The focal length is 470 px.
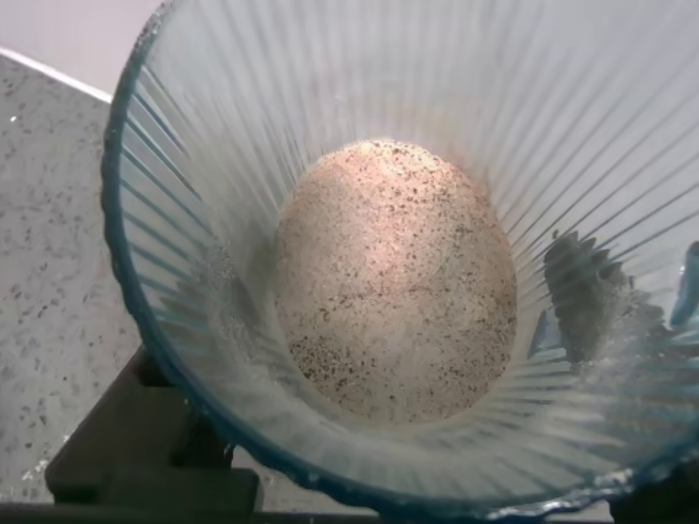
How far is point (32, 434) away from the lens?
0.744ft

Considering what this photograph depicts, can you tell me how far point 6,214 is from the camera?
0.258 metres

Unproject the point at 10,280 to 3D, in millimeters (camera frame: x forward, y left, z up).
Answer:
(247, 174, -9)

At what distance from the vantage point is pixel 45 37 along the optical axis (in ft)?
0.932

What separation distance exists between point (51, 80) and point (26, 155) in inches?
2.23

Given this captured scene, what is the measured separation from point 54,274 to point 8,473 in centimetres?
9.9

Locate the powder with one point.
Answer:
(392,277)

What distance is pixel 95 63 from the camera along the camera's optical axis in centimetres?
29.6

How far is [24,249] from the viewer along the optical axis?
0.255m

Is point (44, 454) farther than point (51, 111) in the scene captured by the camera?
No

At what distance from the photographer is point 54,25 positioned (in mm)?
278

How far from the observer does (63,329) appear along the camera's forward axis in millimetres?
250

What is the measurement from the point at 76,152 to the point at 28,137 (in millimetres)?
25

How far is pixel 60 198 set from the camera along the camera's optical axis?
10.80 inches

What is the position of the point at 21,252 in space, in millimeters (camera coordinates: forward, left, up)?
(254, 173, 5)

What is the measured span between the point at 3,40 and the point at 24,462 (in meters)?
0.240
